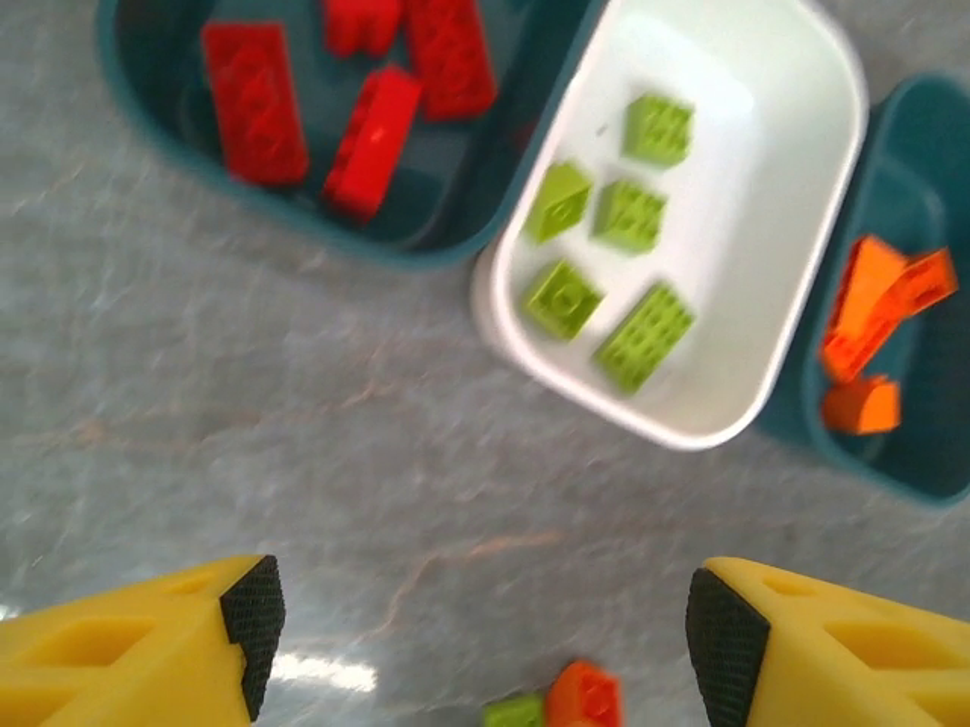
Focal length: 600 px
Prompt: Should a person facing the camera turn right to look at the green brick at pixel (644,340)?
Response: no

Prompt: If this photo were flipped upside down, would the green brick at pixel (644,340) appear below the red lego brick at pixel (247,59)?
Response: no

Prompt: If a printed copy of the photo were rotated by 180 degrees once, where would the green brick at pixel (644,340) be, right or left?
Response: left

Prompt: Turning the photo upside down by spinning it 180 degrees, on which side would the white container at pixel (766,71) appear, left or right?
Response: left

